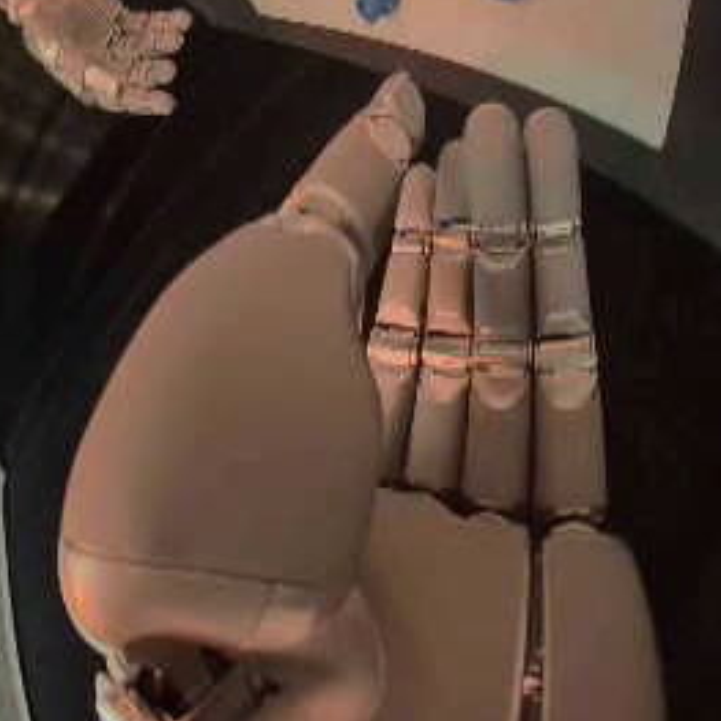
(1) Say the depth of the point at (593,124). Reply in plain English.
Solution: Depth: 14.4cm.
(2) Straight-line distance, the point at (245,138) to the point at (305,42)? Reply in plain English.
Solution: ~67.0cm
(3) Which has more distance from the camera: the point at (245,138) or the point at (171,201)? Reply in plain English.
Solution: The point at (171,201) is further.
